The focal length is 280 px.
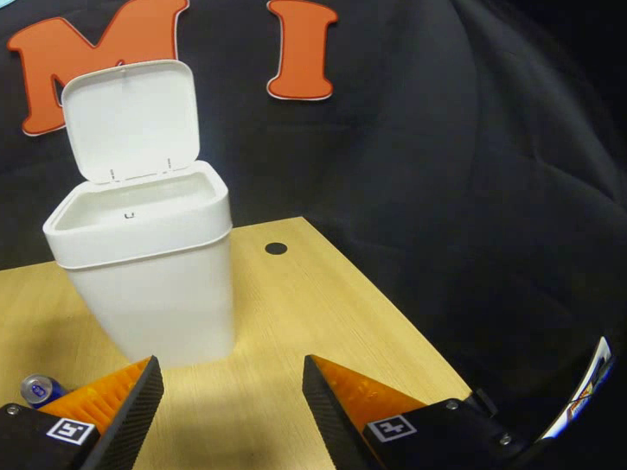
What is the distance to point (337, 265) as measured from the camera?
599 millimetres

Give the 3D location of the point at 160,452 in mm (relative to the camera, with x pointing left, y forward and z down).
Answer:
(149, 191, 297)

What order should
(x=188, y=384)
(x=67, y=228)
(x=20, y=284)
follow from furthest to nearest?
(x=20, y=284) > (x=188, y=384) > (x=67, y=228)

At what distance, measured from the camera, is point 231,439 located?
0.236 meters

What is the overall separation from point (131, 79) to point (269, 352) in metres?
0.483

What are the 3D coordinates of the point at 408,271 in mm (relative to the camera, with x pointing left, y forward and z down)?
(-295, 802, 118)

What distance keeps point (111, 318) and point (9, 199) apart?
48.5 cm

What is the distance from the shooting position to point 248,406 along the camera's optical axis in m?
0.285

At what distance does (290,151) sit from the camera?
616 mm

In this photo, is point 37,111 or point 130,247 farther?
point 37,111

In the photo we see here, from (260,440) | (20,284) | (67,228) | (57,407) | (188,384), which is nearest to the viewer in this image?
(57,407)

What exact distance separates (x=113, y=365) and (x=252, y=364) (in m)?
0.217

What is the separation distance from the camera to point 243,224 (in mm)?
701

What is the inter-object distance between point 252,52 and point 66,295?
0.695 m

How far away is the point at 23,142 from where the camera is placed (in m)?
0.278

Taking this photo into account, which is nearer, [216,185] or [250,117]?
[216,185]

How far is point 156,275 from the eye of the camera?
0.762 ft

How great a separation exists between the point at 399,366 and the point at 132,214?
0.487 metres

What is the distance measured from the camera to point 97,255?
191 millimetres

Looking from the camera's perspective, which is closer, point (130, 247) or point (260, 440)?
point (130, 247)

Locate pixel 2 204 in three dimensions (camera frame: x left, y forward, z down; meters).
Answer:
(0.673, 0.314, -0.097)

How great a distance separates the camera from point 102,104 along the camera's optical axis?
0.248 meters

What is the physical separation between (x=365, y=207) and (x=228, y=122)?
1.442ft
